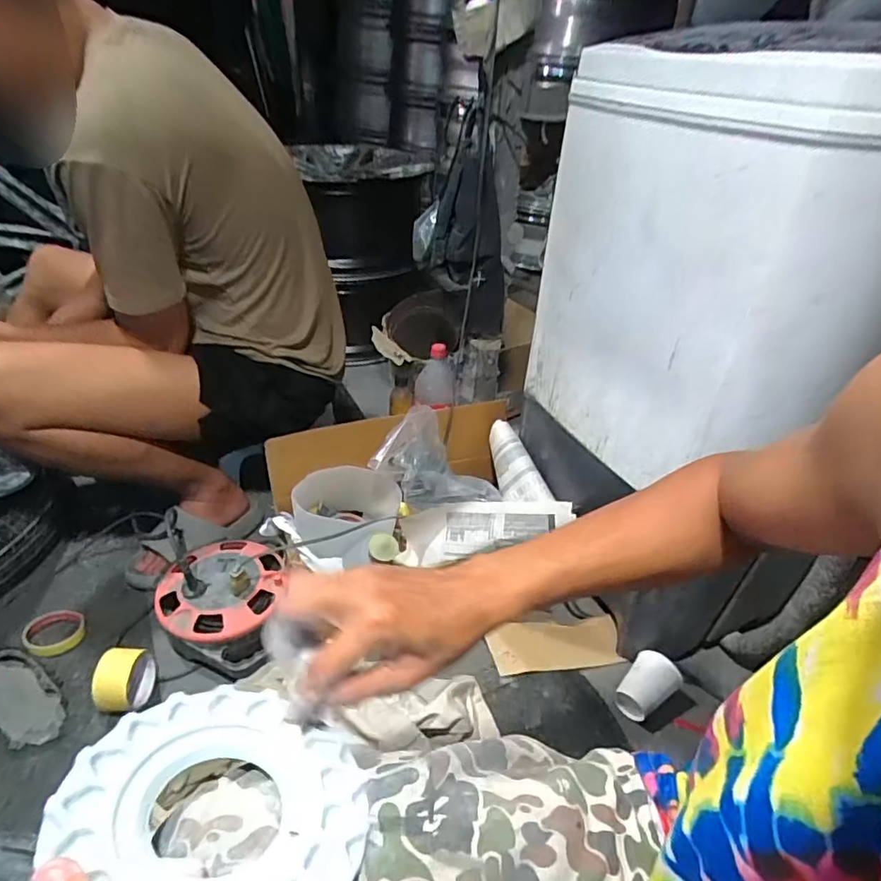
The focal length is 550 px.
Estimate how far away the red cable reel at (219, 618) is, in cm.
89.8
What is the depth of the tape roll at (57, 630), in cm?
90.0
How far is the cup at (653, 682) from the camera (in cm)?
85.4
